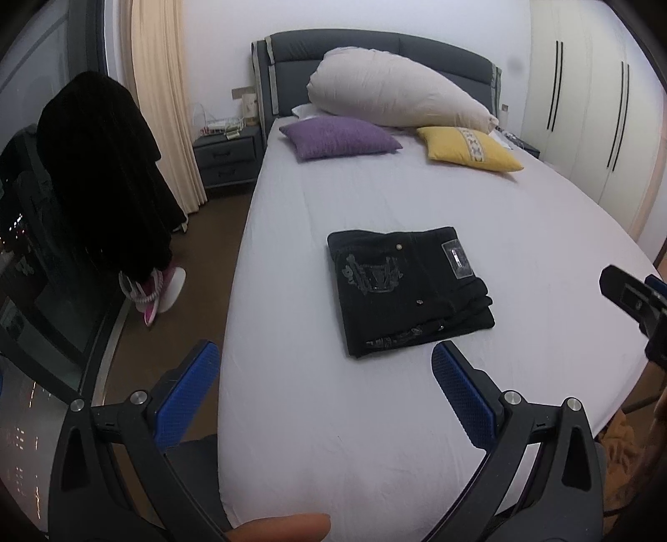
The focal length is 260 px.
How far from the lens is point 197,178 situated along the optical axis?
5.047 ft

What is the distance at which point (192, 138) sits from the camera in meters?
1.531

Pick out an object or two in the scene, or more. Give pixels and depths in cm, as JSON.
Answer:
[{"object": "nightstand", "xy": [227, 156], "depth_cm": 149.5}, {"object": "large beige pillow", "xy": [396, 90], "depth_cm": 97.8}, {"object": "white bed sheet", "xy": [417, 200], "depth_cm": 62.7}, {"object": "purple cushion", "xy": [340, 138], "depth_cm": 84.3}, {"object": "yellow cushion", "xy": [469, 150], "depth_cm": 78.3}]

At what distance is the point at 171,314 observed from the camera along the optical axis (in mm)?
1053

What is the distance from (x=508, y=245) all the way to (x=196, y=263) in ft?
4.603

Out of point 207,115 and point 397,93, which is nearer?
point 397,93

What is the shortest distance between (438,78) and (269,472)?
1.557 m

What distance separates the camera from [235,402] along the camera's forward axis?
26.6cm

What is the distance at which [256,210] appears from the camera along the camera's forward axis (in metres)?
0.610

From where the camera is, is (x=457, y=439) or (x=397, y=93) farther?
(x=397, y=93)

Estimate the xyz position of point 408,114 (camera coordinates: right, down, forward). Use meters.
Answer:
(0.376, -0.763, 1.039)

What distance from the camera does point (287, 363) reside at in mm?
310

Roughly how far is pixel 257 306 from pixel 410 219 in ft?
1.265

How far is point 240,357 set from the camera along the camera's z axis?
31.9cm

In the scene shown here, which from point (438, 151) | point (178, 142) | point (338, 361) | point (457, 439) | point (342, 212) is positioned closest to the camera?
point (457, 439)

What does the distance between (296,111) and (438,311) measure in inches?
62.04

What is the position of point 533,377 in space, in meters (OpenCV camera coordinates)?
(0.286, 0.149, 0.257)

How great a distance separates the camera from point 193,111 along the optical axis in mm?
1490
